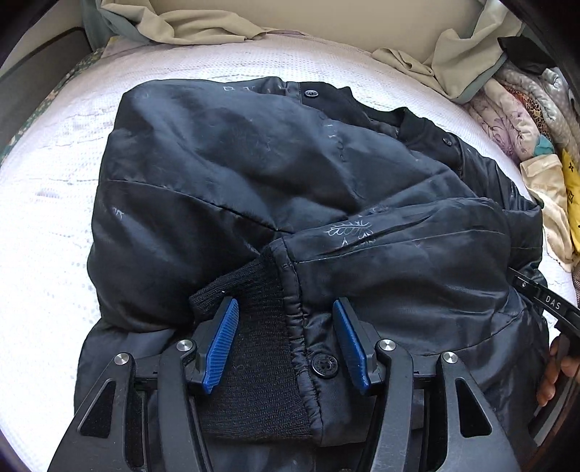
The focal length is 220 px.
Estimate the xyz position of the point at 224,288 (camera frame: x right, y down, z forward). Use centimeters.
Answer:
(-2.9, 2.0, 10.6)

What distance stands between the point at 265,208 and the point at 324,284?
52 mm

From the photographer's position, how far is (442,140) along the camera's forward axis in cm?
20.9

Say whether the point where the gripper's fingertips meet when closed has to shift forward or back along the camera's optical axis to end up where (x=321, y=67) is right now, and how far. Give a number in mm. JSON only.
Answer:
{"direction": "forward", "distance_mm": 190}

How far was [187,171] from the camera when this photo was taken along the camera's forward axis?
10.5 centimetres

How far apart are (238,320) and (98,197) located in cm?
10.8

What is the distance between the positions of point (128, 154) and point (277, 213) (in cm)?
9.8

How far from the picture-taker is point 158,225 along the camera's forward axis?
0.101m

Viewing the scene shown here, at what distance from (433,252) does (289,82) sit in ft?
0.719

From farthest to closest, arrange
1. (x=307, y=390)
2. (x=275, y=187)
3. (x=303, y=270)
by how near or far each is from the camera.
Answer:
(x=275, y=187) → (x=303, y=270) → (x=307, y=390)

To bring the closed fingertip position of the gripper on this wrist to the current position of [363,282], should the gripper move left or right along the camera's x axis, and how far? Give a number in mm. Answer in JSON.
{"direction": "right", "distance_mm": 40}

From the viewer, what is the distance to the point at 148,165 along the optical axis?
0.328 feet

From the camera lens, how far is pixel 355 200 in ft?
0.427

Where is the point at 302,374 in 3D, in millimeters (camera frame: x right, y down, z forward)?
(8, 54, 84)

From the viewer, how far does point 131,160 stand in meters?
0.099

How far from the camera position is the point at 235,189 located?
0.115 m

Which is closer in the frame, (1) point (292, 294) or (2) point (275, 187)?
(1) point (292, 294)

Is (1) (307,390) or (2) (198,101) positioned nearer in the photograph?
(1) (307,390)

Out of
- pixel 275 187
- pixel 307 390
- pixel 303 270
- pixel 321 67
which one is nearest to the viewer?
pixel 307 390

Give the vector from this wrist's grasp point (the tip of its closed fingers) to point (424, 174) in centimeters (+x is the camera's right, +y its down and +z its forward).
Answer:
(11.1, -9.2, 1.3)

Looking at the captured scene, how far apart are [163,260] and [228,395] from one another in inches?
2.79

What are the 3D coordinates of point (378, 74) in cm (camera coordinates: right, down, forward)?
(22.0, -40.4, 37.0)

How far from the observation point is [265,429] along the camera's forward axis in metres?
0.069

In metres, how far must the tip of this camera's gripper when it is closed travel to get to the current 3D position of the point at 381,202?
0.089

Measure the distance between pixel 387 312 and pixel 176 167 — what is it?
136 mm

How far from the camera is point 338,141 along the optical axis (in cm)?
14.0
